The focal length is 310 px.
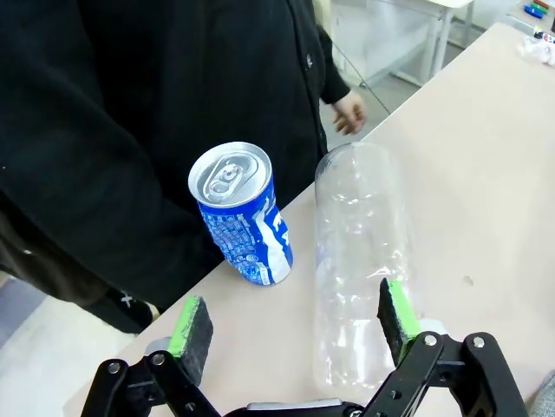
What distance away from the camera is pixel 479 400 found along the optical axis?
0.068 metres

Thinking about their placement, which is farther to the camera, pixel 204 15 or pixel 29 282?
pixel 29 282

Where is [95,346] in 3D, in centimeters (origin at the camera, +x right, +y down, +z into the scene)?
(-77.6, 56.5, 110.2)

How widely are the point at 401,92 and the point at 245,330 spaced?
6.195 feet

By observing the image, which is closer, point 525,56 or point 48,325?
point 525,56

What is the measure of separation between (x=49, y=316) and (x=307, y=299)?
1536 mm

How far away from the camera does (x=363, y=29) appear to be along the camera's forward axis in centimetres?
153.8

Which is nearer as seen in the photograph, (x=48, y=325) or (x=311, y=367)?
(x=311, y=367)

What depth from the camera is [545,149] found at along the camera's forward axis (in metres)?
0.330

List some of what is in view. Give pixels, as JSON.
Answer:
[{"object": "clear plastic bottle", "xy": [360, 252]}]

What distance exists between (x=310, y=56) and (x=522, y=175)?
0.297 m

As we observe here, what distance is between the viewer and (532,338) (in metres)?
0.207

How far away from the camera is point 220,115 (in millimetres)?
257

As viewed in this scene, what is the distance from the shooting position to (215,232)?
0.672ft

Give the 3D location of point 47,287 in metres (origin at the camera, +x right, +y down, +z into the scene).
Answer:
(-0.480, 0.153, 0.519)

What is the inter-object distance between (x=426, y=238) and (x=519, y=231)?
0.117m

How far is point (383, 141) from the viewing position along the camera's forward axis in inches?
14.36

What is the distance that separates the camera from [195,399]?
0.079 meters
